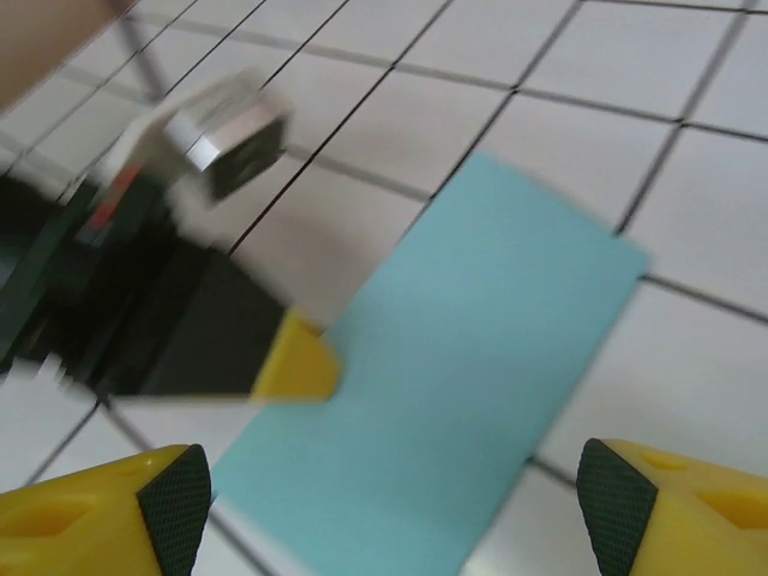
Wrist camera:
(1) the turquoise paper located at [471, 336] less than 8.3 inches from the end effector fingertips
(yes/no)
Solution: yes
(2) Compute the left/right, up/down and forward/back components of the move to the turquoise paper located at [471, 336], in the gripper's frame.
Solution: 1.5 inches to the right, then 1.8 inches down, then 4.8 inches forward
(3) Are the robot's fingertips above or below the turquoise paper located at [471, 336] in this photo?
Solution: below
